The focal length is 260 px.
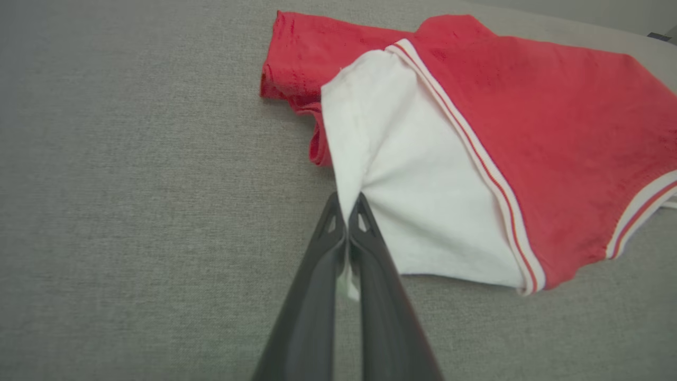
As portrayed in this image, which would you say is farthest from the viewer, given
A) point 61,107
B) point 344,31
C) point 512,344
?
point 344,31

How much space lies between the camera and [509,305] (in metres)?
0.151

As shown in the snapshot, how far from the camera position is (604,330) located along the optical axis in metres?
0.153

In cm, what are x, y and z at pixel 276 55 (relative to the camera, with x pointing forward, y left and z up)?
(20.4, 4.8, 10.1)

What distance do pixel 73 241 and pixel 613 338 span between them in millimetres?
329

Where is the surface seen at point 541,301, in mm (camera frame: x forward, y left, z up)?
(154, -126, -74)

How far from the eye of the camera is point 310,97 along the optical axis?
171 millimetres

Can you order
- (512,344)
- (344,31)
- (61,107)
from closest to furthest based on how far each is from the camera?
(512,344) → (61,107) → (344,31)

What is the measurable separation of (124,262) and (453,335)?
185 mm

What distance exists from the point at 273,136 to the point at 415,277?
0.420 ft

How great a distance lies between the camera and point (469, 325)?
0.474ft

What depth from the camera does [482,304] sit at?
15.0cm

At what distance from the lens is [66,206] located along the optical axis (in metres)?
0.143

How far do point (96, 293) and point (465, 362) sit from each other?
0.200 metres

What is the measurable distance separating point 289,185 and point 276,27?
5.86 inches

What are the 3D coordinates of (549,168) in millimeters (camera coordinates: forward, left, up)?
(169, -142, 9)

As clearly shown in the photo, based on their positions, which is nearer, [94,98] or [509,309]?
[509,309]

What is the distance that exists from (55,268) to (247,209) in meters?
0.105

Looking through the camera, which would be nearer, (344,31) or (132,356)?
(132,356)

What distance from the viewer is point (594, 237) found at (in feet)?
0.529

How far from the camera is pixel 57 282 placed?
12.8 cm

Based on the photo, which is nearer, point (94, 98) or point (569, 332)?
point (569, 332)

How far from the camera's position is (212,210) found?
15.2 centimetres
